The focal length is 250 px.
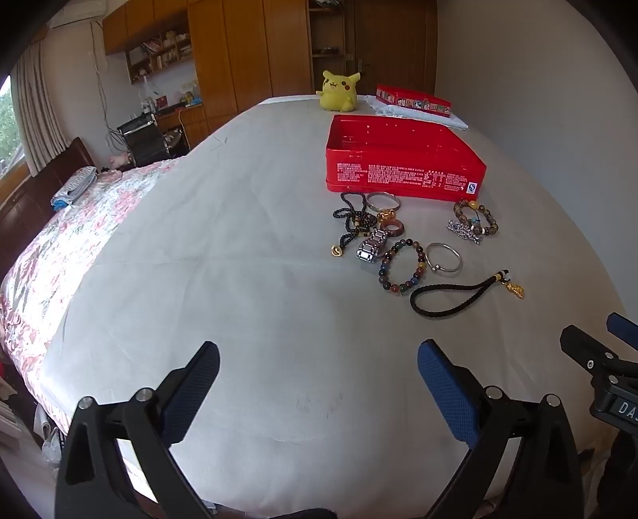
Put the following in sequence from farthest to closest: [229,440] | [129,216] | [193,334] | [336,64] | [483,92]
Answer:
[336,64] > [483,92] > [129,216] > [193,334] > [229,440]

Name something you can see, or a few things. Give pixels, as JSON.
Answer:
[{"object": "dark bead necklace", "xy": [353, 222]}]

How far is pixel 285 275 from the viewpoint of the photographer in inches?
9.60

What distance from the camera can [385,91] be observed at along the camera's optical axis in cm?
72.8

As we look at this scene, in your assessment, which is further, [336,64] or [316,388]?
[336,64]

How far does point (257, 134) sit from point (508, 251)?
2.043ft

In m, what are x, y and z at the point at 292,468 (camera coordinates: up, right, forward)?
(-0.138, -0.019, 0.130)

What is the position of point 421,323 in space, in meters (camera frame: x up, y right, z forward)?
(-0.046, 0.091, 0.200)

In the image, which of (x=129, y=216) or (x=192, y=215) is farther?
(x=129, y=216)

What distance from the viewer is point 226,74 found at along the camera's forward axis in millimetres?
1593

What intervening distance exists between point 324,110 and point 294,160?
0.469m

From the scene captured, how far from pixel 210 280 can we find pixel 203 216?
0.135 meters

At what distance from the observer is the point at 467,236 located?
0.272 m

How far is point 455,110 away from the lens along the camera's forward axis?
5.390 feet

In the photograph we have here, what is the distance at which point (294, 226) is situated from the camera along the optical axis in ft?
0.970

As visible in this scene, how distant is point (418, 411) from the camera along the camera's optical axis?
0.150 meters

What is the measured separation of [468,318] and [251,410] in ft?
0.672

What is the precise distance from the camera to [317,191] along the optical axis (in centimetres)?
35.0
